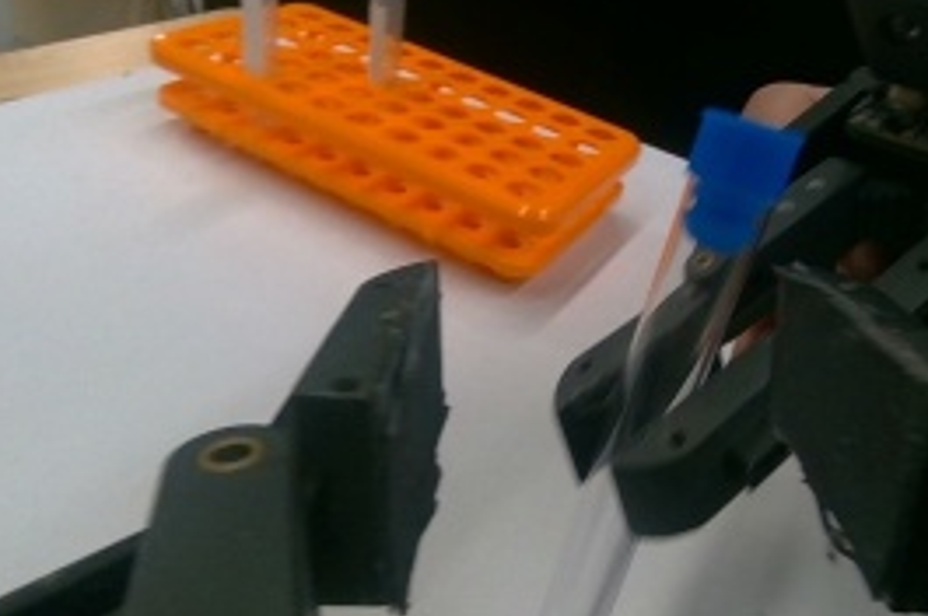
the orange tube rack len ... 0.246 metres.
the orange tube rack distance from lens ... 0.360 metres.
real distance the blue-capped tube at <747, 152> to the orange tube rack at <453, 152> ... 0.260 metres.
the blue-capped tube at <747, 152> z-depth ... 0.115 metres.
